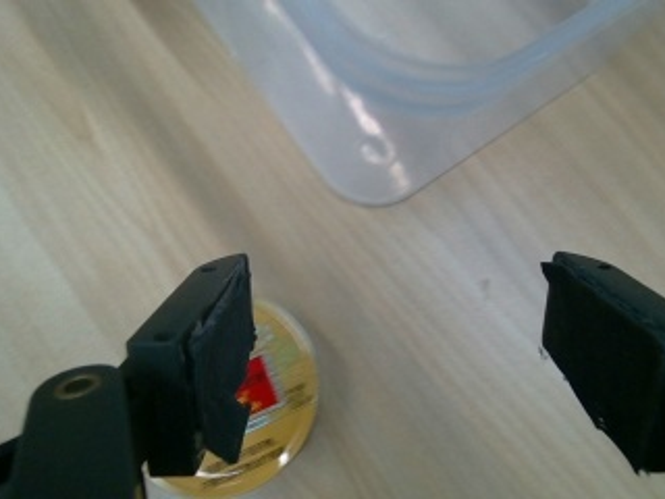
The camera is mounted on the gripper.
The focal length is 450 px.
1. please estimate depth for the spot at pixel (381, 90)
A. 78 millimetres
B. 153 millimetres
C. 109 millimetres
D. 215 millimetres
D.
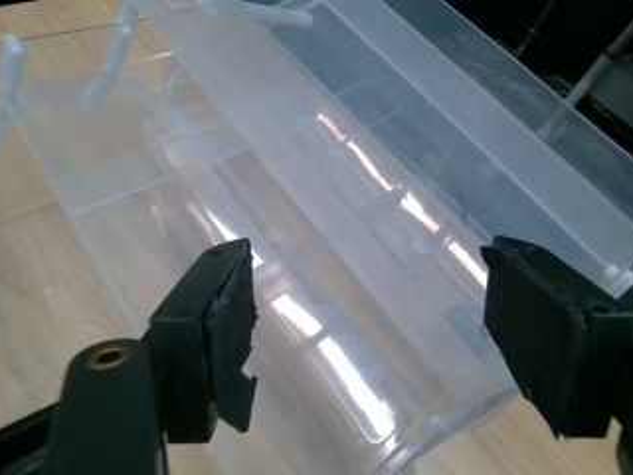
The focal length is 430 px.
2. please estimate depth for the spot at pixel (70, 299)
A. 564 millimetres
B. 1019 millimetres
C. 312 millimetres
C.
